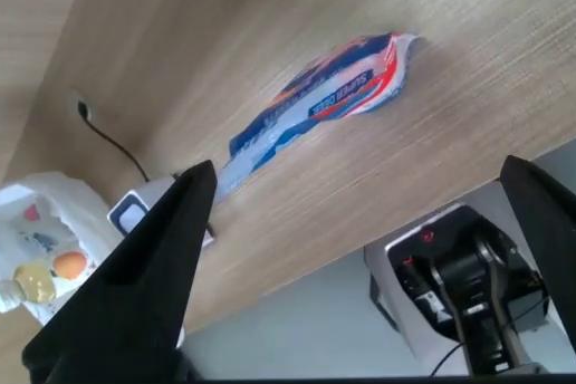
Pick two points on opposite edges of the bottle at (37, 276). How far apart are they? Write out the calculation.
Real span ≈ 6.1 cm
Edges: (34, 260), (43, 302)
Span in the image = √((43 - 34)² + (302 - 260)²) = 43 px
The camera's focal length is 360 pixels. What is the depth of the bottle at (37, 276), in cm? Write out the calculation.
Depth = focal length × real span / span in the image = 360 × 6.1 / 43 = 51.1 cm
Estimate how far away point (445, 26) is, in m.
0.293
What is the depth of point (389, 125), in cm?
33.9
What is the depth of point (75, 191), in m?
0.550
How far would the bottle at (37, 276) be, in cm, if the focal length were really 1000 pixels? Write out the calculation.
Depth = focal length × real span / span in the image = 1000 × 6.1 / 43 = 141.9 cm
